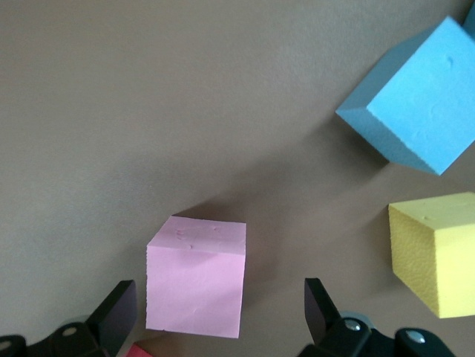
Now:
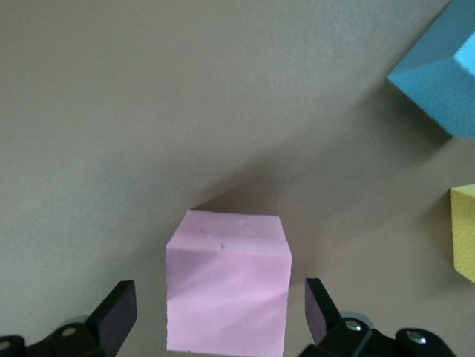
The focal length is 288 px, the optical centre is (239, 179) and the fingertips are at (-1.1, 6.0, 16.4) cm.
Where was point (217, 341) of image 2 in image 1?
[185, 322]
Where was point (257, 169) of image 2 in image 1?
[229, 183]
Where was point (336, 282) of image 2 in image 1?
[294, 280]
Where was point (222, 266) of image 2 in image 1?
[190, 262]
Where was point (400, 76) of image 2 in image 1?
[343, 113]
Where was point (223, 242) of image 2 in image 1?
[193, 243]
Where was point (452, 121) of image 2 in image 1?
[384, 150]
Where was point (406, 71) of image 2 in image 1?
[345, 109]
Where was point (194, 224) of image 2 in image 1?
[173, 227]
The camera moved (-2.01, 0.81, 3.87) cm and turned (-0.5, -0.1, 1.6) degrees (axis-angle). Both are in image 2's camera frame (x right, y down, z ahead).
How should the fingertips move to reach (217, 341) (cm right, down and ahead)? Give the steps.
Same point in image 1: (185, 322)
Lens distortion: small
Corrected for the turn = (185, 322) rotated by (0.5, 0.1, -1.6) degrees = (190, 320)
Shift in x = 190 - 217 = -27 px
Pixels from centre = 190 - 239 = -49 px
Depth = (focal length * move right - pixels from centre * move ahead) / shift = (288 * (-2.01) - (-49) * 3.87) / (-27) = (-578.88 - (-189.63)) / (-27) = -389.25 / (-27) = 14.4 cm
Right of the camera = (x - centre x) * depth / focal length = (217 - 239) * 14.4 / 288 = -1.1 cm
Down from the camera = (y - centre y) * depth / focal length = (341 - 179) * 14.4 / 288 = 8.1 cm
From the fingertips = (right, down, depth) - fingertips = (-1.1, 8.1, 14.4) - (-1.1, 6.0, 16.4) = (0.0, 2.1, -2.0) cm
Between the fingers? no
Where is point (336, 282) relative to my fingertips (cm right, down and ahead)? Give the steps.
Same point in image 1: (294, 280)
Lens distortion: small
Corrected for the turn = (294, 280) rotated by (0.5, 0.1, -1.6) degrees = (297, 276)
Shift in x = 297 - 336 = -39 px
Pixels from centre = 297 - 239 = 58 px
Depth = (focal length * move right - pixels from centre * move ahead) / shift = (288 * (-2.01) - 58 * 3.87) / (-39) = (-578.88 - 224.46) / (-39) = -803.34 / (-39) = 20.6 cm
Right of the camera = (x - centre x) * depth / focal length = (336 - 239) * 20.6 / 288 = 6.9 cm
Down from the camera = (y - centre y) * depth / focal length = (282 - 179) * 20.6 / 288 = 7.4 cm
From the fingertips = (right, down, depth) - fingertips = (6.9, 7.4, 20.6) - (-1.1, 6.0, 16.4) = (8.0, 1.4, 4.2) cm
Between the fingers? no
